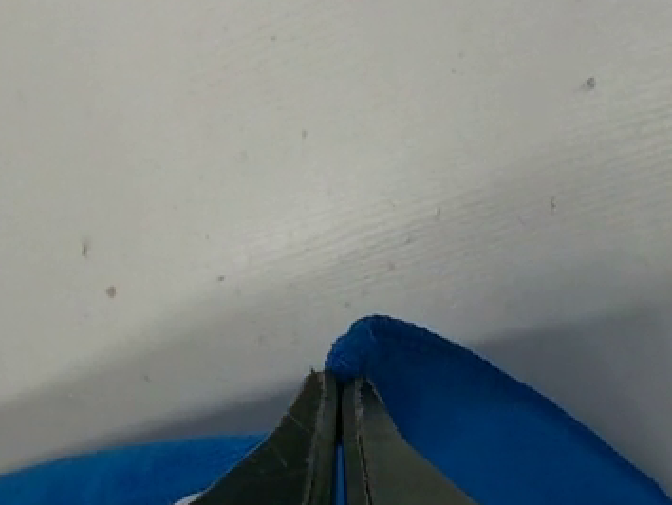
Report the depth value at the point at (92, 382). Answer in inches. 15.5 in
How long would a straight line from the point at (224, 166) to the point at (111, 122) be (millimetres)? 71 mm
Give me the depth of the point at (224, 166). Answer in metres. 0.334 m
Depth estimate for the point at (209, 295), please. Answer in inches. 13.7 in
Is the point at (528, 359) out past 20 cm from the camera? yes
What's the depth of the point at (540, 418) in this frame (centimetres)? 24.5 cm
